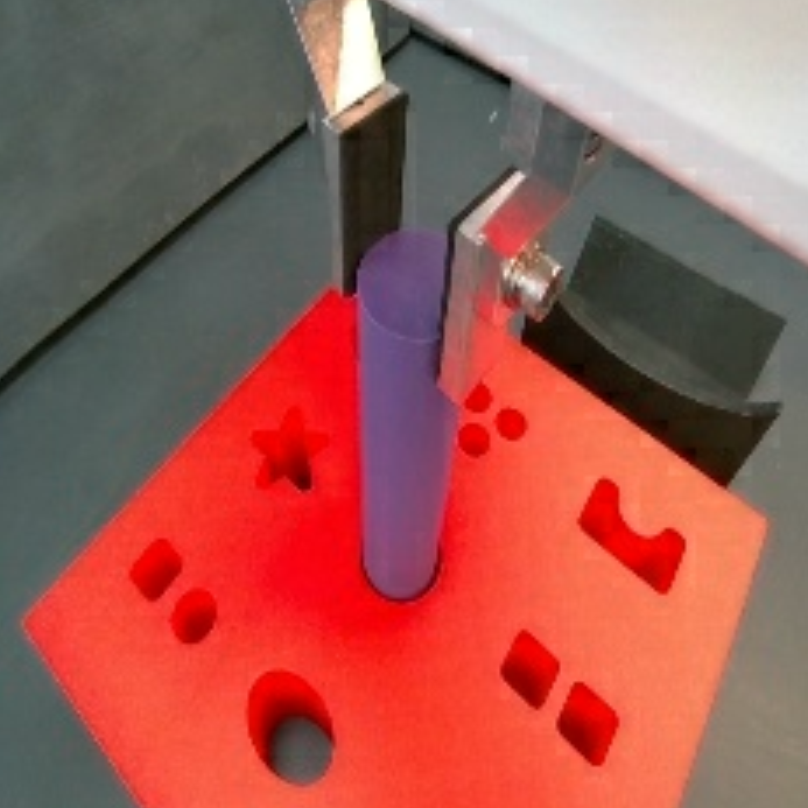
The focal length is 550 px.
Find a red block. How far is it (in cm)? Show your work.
Pixel: (547, 701)
Opposite edges: (110, 528), (704, 717)
Span in the image = sqrt((704 - 110)^2 + (717 - 528)^2) = 623 px
Physical span ≈ 24.7 cm
Depth = focal length * physical span / span in the image = 550 * 24.7 / 623 = 21.8 cm
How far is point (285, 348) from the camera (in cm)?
28.7
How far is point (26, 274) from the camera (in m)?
0.34
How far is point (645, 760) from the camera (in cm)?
19.6
